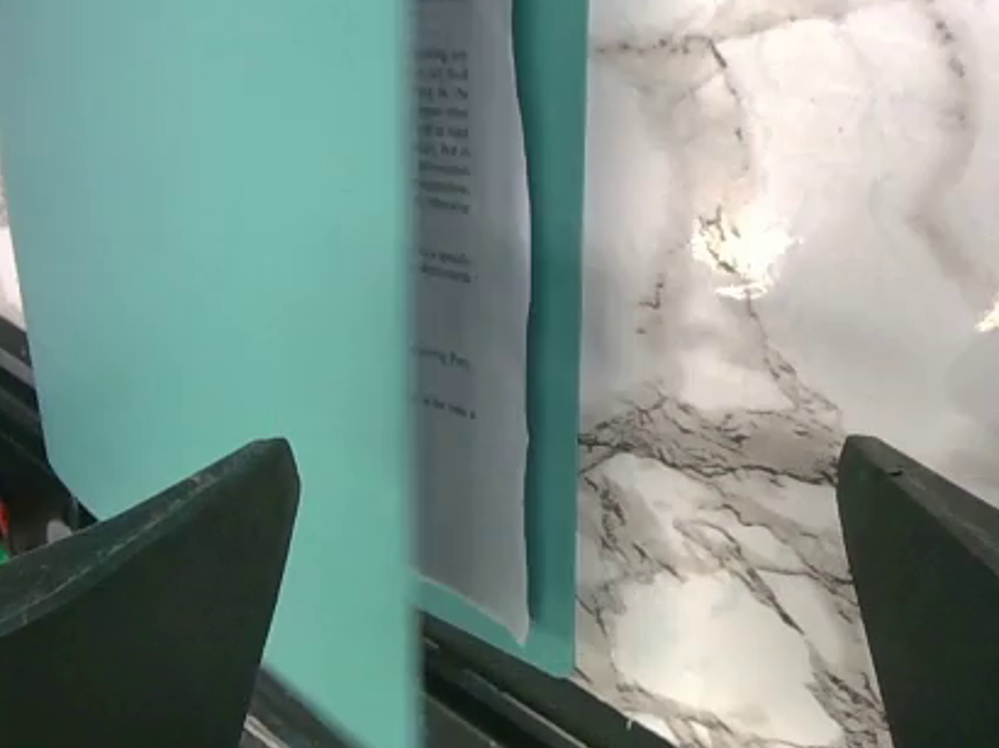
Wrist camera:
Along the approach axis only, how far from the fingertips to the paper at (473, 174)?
Estimated 9.1 centimetres.
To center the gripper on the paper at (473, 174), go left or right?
From what I can see, left.
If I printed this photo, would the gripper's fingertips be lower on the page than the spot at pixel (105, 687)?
No.
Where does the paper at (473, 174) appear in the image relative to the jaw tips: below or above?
The paper at (473, 174) appears above the jaw tips in the image.
